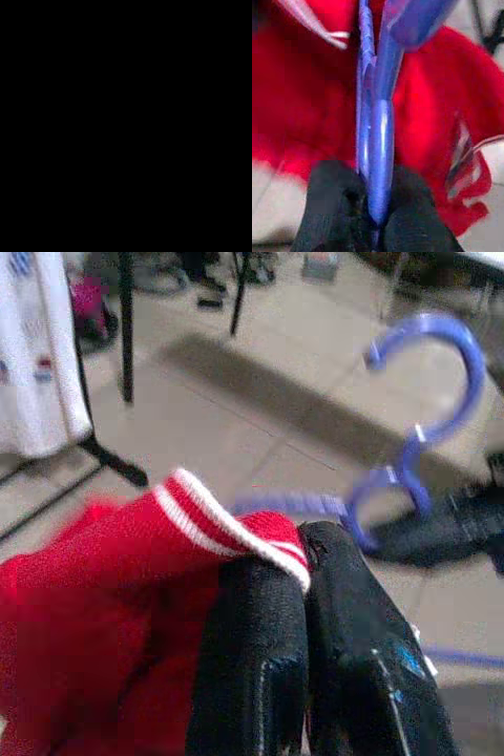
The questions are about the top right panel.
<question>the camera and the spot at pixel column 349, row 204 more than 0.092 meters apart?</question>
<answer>no</answer>
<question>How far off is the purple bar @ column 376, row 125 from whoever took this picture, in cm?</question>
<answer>7.0 centimeters</answer>
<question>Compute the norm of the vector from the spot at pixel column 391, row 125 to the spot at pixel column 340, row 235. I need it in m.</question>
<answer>0.025 meters</answer>
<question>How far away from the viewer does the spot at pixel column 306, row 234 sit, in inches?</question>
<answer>2.4 inches</answer>
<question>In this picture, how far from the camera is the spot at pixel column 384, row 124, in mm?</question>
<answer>70 millimeters</answer>
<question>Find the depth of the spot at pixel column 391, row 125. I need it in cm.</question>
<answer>7.1 centimeters</answer>
